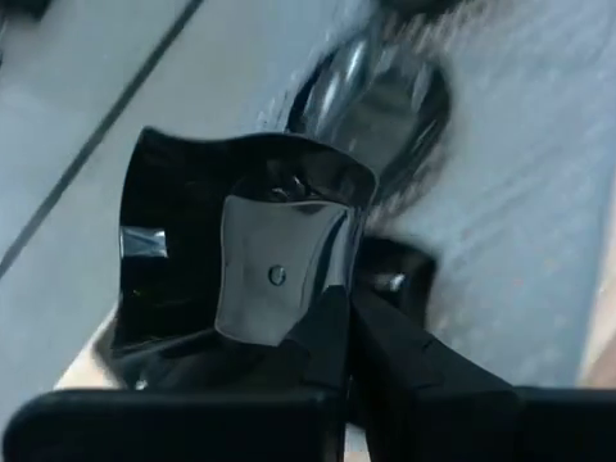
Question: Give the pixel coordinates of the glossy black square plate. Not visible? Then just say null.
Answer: (244, 244)

